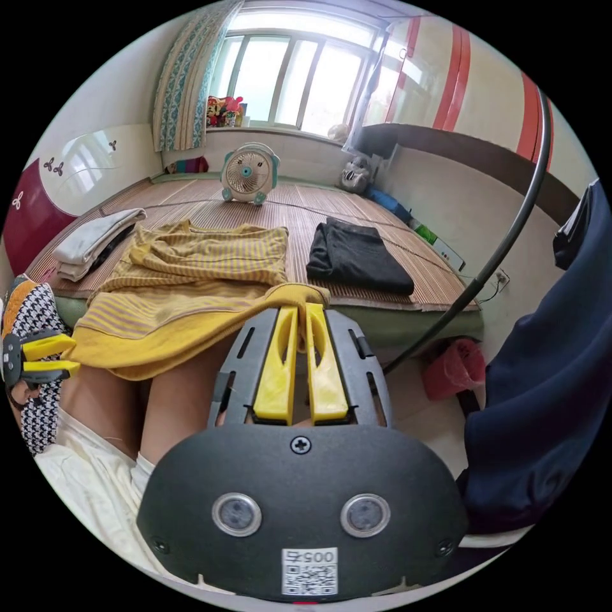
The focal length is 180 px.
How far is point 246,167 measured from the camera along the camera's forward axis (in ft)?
2.408

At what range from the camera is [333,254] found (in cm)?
54.7

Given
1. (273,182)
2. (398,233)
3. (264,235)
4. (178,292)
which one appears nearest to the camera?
(178,292)

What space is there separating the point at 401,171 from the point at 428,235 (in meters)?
0.822

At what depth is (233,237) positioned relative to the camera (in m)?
0.583

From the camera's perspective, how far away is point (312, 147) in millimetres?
1427

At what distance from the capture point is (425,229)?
1.242 meters

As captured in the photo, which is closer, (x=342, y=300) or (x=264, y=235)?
(x=342, y=300)

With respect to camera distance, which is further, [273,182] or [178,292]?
[273,182]

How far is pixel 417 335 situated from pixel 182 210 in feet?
3.925

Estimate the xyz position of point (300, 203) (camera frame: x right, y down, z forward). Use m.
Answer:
(-0.050, -0.655, 1.001)

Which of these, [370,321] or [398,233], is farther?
[398,233]

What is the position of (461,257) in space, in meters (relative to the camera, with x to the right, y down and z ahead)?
(1.094, -0.368, 0.972)

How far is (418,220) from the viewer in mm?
1309

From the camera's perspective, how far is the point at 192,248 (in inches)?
18.71

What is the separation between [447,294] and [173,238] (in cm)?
111.4

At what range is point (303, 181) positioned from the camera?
1571 mm

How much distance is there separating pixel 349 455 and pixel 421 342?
1.589ft

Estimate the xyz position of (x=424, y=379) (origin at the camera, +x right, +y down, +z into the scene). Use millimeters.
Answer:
(762, 467, 981)

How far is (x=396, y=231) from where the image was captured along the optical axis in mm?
1016

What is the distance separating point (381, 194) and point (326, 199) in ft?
2.286

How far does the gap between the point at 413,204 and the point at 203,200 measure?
1698 mm

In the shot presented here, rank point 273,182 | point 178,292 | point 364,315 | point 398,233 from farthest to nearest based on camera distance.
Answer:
point 398,233 → point 273,182 → point 364,315 → point 178,292
